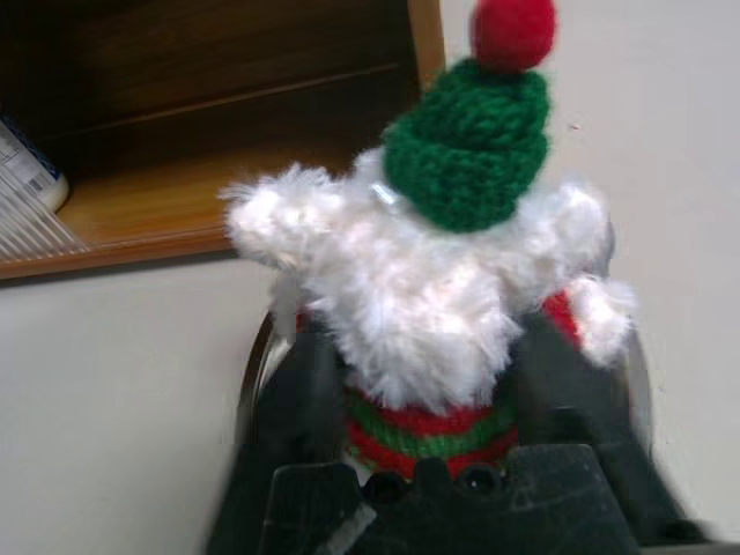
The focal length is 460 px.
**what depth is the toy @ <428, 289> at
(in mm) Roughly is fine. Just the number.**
85

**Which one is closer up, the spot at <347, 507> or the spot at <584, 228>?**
spot at <347, 507>

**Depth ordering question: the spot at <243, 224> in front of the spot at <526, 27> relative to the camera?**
no

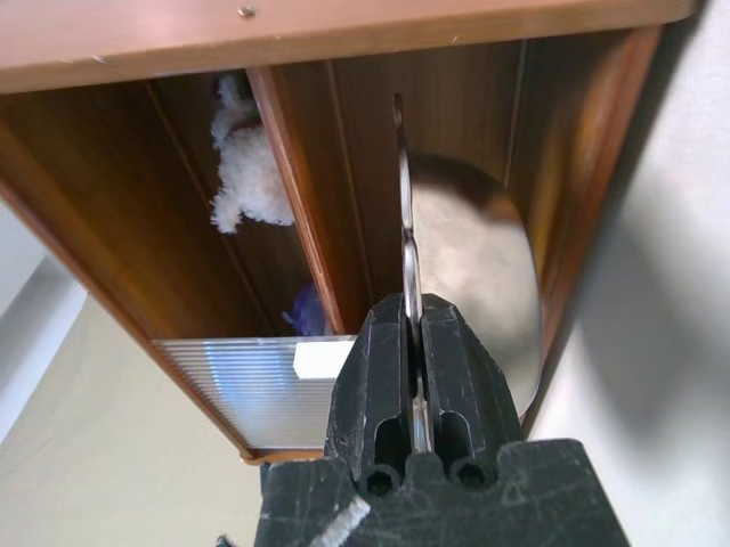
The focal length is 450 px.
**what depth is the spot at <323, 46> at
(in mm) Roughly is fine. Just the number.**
180

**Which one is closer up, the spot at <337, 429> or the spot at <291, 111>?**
spot at <337, 429>

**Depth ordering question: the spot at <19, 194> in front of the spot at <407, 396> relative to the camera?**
no

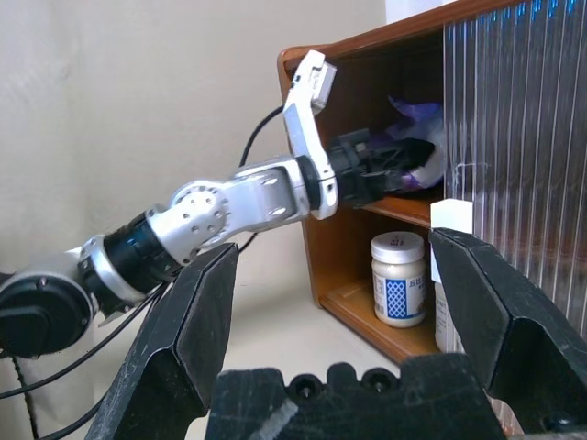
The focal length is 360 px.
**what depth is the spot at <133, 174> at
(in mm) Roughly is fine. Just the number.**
657

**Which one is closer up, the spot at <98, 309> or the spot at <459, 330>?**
spot at <459, 330>

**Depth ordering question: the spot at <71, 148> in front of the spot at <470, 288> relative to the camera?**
no

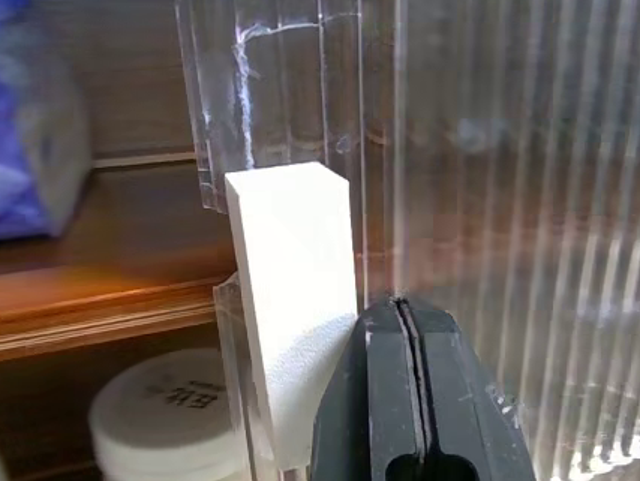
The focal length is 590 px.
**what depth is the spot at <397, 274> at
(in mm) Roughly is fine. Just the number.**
123

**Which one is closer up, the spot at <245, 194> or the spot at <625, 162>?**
spot at <245, 194>

